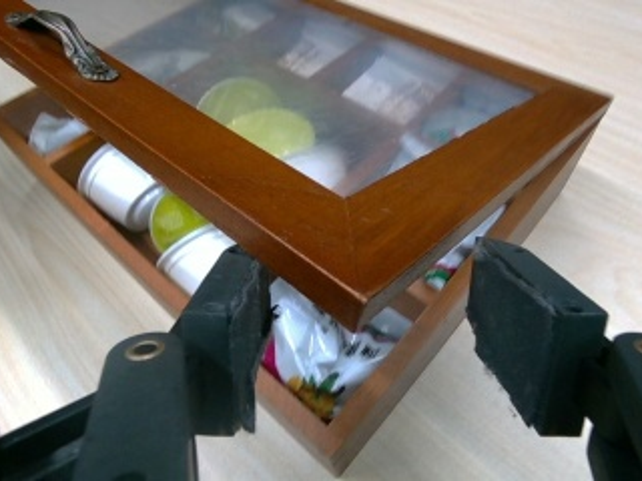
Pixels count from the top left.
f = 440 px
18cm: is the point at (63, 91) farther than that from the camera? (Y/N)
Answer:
N
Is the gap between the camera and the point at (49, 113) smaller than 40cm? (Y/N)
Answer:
Y
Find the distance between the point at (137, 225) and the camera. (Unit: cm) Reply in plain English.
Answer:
Looks like 22.0cm.
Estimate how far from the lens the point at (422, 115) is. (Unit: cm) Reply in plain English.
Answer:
I'd estimate 21.2cm.
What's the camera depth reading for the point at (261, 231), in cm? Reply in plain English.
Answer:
It's about 8.7cm away.
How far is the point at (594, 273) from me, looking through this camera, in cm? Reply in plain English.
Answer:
It's about 21.2cm away.
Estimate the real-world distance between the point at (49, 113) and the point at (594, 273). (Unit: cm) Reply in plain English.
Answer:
Straight line: 31.6cm.
